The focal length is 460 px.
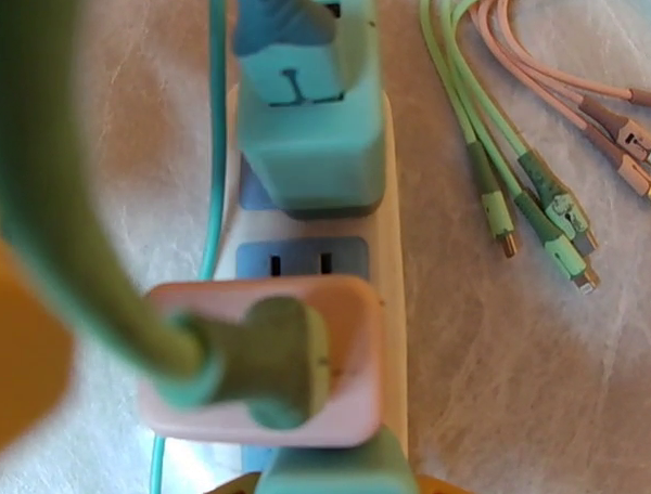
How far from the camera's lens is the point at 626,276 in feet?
0.425

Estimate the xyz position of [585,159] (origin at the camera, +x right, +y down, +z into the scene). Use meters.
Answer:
(0.090, -0.031, 0.138)

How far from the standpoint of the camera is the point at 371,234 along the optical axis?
0.365ft

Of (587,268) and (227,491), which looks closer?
(227,491)

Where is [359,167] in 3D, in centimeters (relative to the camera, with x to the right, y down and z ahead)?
(0.6, -1.4, 8.1)

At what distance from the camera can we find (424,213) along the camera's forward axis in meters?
0.143

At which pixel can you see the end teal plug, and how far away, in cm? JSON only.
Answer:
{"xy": [337, 489], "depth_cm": 5.9}

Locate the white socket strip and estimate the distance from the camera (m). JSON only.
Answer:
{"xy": [303, 256], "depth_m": 0.112}

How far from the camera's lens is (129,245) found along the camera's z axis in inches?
6.19

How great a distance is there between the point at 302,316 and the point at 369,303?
0.41 inches

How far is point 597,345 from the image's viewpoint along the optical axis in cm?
12.8

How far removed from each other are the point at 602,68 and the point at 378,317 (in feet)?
0.490

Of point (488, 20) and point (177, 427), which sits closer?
point (177, 427)

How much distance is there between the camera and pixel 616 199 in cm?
13.4

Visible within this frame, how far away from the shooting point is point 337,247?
0.111 metres

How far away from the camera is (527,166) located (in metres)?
0.135

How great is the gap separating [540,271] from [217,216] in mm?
108

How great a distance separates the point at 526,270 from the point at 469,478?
70mm

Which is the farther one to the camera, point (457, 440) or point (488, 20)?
point (488, 20)
